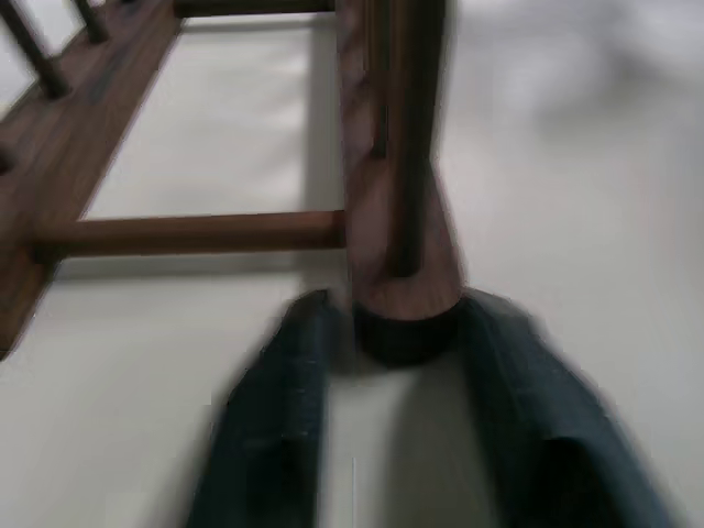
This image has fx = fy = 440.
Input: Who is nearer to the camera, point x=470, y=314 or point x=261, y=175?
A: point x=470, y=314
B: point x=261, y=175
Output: A
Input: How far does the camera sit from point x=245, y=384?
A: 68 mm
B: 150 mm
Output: A
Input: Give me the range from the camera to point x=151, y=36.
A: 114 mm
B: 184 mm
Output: B
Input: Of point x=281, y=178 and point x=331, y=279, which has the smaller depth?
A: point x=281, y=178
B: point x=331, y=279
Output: B
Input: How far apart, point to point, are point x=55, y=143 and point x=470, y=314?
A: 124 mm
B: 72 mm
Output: A
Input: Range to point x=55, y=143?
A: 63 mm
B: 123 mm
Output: B
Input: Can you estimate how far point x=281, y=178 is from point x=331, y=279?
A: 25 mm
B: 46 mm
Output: B
